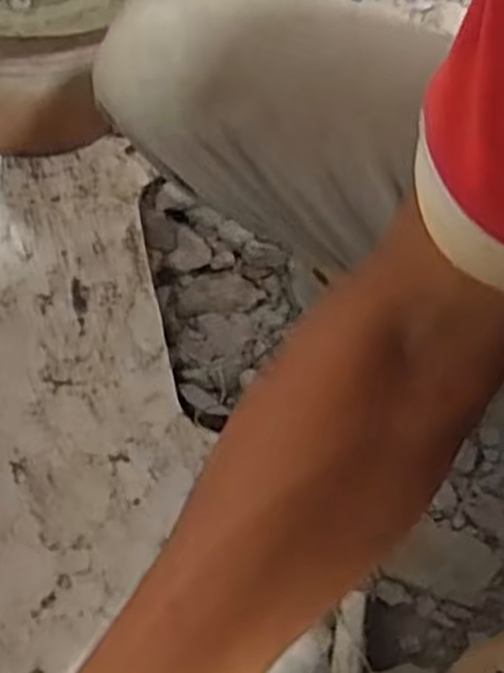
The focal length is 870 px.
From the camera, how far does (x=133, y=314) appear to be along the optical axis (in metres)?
0.715

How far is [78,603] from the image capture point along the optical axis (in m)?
0.613

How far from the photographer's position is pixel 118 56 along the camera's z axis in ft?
1.540

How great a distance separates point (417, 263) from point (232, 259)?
0.473 meters

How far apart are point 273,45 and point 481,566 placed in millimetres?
437

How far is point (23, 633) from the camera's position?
602 millimetres

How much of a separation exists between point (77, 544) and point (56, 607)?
43 millimetres

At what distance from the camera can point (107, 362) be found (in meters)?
0.692

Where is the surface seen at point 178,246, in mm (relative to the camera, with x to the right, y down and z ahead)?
(-66, -81, 777)

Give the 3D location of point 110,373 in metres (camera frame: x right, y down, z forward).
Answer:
(-0.111, 0.028, 0.688)

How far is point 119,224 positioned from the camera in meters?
0.758

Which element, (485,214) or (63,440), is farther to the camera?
(63,440)

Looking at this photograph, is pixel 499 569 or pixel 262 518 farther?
pixel 499 569

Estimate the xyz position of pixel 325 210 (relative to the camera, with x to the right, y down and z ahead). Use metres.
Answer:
(0.042, -0.072, 0.496)

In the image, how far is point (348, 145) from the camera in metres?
0.484

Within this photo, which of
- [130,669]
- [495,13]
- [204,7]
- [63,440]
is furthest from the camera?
[63,440]

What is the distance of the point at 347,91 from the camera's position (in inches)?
18.95

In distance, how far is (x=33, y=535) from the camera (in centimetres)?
63.0

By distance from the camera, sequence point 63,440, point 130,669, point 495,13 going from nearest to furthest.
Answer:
1. point 495,13
2. point 130,669
3. point 63,440

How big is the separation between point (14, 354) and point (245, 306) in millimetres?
206

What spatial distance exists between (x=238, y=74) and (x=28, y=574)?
1.221 feet

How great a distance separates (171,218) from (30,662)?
38.3cm

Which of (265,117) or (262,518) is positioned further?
(265,117)
